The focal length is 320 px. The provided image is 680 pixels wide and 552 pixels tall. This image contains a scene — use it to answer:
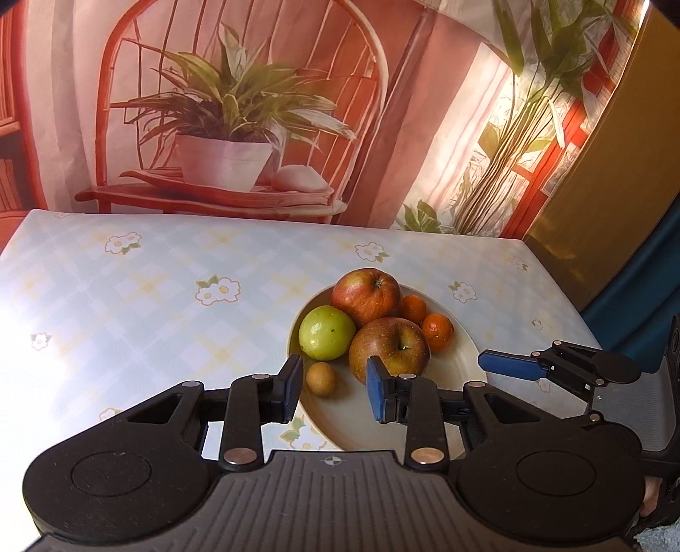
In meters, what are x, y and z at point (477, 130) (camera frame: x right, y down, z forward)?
(0.256, -0.277, 0.473)

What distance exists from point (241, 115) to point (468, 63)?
34.7cm

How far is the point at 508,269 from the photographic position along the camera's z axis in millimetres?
492

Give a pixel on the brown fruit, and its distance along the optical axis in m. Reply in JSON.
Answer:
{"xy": [322, 379], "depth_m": 0.242}

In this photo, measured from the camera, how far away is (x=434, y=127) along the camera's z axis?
45.8 centimetres

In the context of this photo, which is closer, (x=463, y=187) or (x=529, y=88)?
(x=529, y=88)

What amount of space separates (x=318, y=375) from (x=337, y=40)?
1.284 ft

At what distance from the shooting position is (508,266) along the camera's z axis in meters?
0.497

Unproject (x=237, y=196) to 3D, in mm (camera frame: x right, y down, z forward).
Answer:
(-149, -140, 466)

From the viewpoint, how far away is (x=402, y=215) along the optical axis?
1.984ft

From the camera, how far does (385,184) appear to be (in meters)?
0.537

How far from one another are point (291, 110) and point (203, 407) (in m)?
0.406

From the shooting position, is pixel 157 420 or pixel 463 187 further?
pixel 463 187

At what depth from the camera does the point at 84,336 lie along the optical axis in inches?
8.70

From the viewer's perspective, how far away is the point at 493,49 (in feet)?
1.123

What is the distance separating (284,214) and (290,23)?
30.5 cm

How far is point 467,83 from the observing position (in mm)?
392

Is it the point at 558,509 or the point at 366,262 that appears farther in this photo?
the point at 366,262
